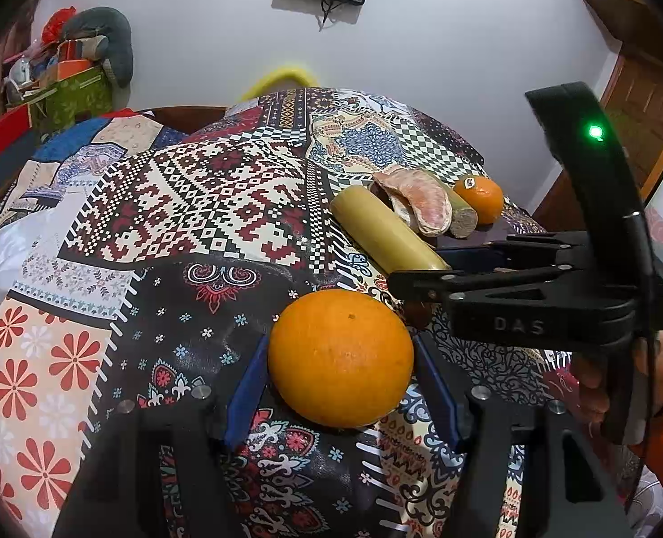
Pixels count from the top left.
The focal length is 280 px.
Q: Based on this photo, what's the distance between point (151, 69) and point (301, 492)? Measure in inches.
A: 64.9 inches
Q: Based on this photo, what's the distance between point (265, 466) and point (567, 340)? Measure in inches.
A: 4.9 inches
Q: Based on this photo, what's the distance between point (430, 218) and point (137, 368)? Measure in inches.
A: 9.0 inches
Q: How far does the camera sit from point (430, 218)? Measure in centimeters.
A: 21.5 centimeters
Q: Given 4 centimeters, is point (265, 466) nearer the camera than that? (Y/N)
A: N
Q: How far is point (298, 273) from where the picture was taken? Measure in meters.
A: 0.172 meters
